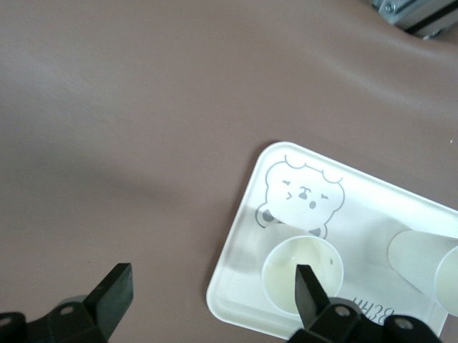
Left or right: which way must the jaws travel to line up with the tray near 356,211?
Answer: Right.
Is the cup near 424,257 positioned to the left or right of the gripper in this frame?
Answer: Right.
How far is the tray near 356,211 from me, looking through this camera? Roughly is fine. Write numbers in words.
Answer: Thirteen inches.
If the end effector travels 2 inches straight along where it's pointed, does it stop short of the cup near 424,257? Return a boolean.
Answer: True
